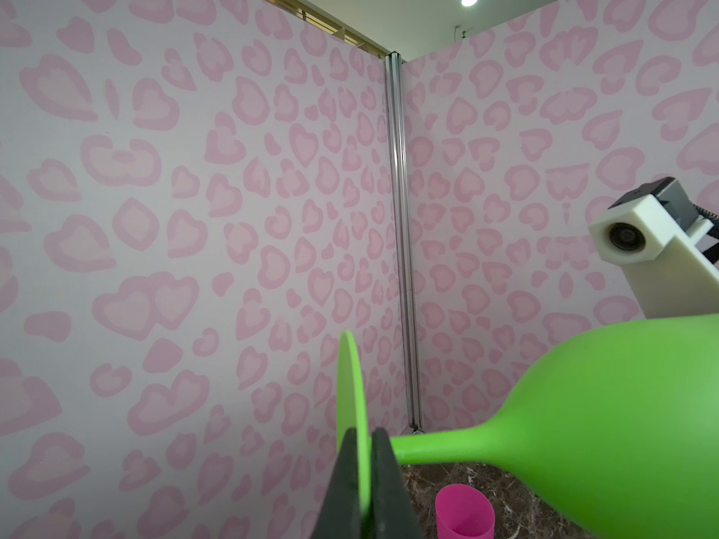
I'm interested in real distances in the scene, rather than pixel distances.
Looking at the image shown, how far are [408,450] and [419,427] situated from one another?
921 mm

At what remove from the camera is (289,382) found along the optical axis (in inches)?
23.29

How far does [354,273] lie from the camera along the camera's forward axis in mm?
734

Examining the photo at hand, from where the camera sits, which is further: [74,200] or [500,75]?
[500,75]

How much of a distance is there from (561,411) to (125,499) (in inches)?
20.25

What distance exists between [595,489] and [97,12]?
0.584 metres

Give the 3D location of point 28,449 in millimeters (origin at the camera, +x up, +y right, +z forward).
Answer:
(-176, -344, 330)

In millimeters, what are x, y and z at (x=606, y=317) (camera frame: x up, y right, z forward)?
(-93, 506, 634)

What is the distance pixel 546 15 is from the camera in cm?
60.8

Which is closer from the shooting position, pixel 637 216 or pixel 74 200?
pixel 637 216

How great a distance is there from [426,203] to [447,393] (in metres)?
0.499

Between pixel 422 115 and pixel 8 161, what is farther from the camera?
pixel 422 115

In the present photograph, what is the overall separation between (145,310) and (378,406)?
23.06 inches

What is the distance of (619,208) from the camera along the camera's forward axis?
193 millimetres

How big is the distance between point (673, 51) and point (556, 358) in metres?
0.709

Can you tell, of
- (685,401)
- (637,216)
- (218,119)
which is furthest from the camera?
(218,119)

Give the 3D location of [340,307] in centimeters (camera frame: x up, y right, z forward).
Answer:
(-7.8, -4.3, 69.7)

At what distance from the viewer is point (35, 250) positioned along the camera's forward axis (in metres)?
0.334

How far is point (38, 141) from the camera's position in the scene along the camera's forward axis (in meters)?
0.335

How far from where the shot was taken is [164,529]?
429mm

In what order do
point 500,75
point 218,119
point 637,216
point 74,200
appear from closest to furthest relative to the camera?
point 637,216 < point 74,200 < point 218,119 < point 500,75

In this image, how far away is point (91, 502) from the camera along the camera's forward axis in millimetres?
370

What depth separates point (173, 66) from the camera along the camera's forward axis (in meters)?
0.435
